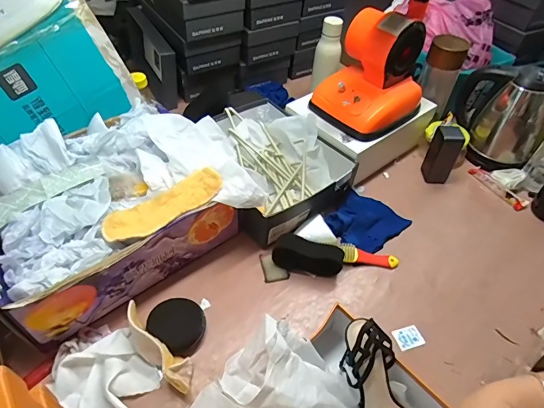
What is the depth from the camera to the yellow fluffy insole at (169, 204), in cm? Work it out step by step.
Edges: (102, 237), (222, 178)
Actual size across the view ≈ 21.9 cm
Apparent size = √((222 - 102)² + (237 - 178)²) = 134 px
Focal length ≈ 390 px
Distance = focal length · actual size / apparent size = 390 · 21.9 / 134 = 63.7 cm
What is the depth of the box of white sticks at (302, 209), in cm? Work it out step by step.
Edges: (225, 113), (295, 229)
Actual size across the view ≈ 30.0 cm
Apparent size = √((295 - 225)² + (229 - 113)²) = 135 px
Distance = focal length · actual size / apparent size = 390 · 30.0 / 135 = 86.7 cm
